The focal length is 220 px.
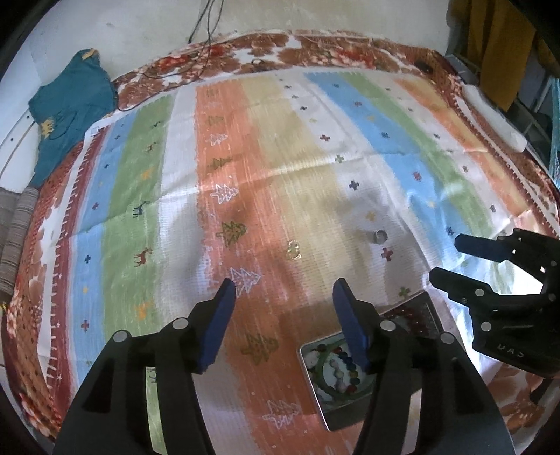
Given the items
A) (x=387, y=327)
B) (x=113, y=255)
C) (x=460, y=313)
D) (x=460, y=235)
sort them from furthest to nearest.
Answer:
1. (x=113, y=255)
2. (x=460, y=313)
3. (x=460, y=235)
4. (x=387, y=327)

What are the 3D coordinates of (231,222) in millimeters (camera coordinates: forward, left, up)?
(284, 70, 12)

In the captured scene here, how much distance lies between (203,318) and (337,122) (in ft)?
1.394

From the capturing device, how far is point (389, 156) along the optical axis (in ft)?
1.139

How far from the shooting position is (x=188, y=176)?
32.0cm

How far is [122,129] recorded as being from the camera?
0.408 meters

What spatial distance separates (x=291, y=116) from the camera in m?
0.396

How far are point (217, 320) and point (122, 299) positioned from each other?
239mm

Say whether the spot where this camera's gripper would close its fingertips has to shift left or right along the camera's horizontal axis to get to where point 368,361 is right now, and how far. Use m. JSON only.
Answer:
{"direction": "right", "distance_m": 0.031}

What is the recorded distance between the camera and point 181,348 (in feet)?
0.212

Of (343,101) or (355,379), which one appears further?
(343,101)

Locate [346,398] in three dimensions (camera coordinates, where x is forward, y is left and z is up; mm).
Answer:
(177, -69, -184)

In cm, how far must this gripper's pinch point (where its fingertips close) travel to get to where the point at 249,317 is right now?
12.0

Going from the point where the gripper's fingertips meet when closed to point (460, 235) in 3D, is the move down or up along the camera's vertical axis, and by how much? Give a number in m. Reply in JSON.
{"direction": "up", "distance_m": 0.031}

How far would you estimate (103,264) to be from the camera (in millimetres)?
246

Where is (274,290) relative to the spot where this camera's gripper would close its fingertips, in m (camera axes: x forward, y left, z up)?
(0.114, 0.011, -0.035)

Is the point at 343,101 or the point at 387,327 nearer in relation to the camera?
the point at 387,327

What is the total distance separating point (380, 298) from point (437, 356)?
0.200 meters

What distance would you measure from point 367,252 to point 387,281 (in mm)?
47

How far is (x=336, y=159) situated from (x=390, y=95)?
1.272 feet

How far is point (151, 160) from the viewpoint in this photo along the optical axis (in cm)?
34.0

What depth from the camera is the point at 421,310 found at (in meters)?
0.168

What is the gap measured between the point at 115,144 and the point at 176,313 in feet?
1.492

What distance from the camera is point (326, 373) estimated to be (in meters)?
0.193

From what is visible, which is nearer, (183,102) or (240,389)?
(240,389)

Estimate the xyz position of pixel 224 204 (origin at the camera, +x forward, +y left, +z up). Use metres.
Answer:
(0.297, 0.084, 0.037)

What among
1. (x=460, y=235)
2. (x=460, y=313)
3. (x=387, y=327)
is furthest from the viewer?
(x=460, y=313)
